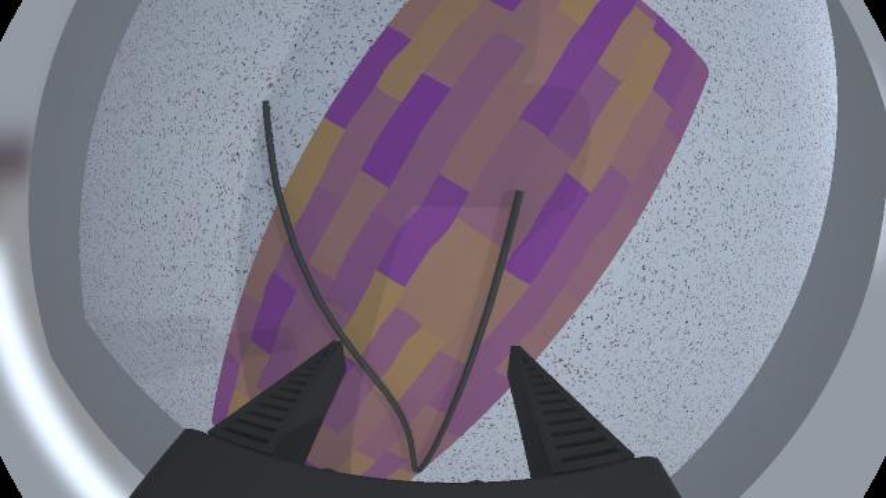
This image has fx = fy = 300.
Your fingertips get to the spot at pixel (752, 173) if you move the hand 11.4 inches to the right, 4.2 inches up and 2.9 inches forward.
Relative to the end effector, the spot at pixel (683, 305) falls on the right.
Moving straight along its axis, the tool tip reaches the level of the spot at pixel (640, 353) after 2.7 inches.
